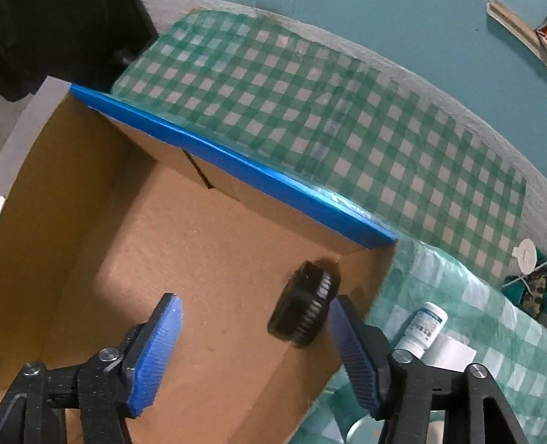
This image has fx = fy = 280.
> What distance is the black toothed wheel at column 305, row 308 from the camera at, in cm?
16.1 cm
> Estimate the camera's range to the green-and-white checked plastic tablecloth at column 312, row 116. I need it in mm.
602 mm
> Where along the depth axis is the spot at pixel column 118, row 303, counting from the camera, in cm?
21.8 cm
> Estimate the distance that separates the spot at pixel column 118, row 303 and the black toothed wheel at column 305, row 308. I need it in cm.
17.0 cm
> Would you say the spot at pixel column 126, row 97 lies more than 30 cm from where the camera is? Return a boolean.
true
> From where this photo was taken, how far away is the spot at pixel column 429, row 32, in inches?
17.0 in
